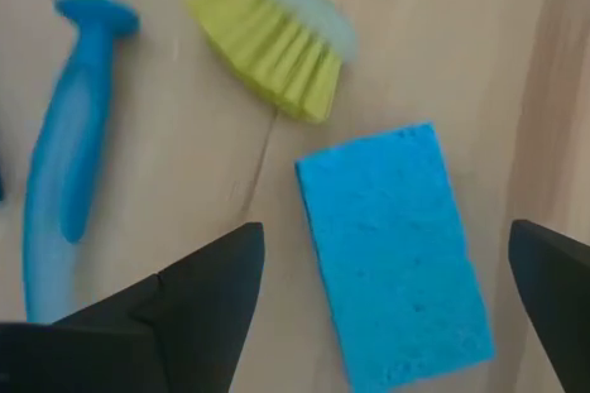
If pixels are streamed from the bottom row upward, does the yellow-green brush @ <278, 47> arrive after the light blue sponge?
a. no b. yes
b

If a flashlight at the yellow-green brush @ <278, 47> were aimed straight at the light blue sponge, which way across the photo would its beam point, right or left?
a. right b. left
a

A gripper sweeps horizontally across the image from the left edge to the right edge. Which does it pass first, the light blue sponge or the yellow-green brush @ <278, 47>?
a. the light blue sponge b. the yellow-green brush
b

